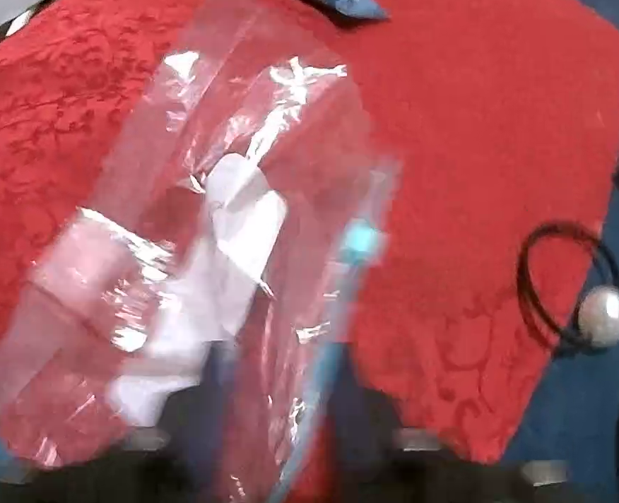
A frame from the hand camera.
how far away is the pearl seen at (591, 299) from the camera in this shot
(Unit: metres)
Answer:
0.16 metres
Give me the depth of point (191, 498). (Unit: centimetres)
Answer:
6 centimetres
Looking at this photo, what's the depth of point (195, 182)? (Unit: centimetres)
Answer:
16 centimetres
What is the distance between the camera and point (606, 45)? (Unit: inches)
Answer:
10 inches
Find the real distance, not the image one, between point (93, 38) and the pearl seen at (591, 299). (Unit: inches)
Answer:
12 inches
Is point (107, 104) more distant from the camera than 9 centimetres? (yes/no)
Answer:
yes
